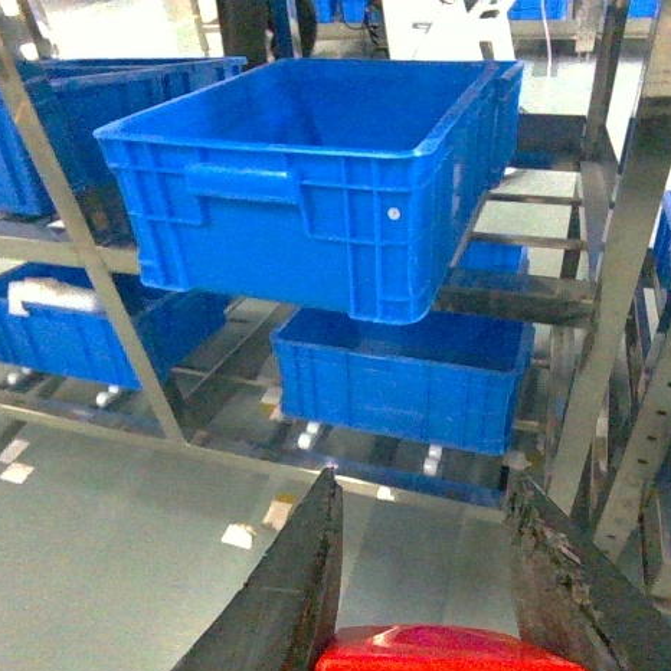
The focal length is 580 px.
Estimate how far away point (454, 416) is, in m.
0.966
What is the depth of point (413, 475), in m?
0.966
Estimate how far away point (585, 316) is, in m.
0.633
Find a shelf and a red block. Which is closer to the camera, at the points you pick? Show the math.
Shelf: pixel (74, 216), depth: about 74.8 cm
Red block: pixel (451, 658), depth: about 6.8 cm
Compare the depths: 6.8 < 74.8
Closer to the camera: red block
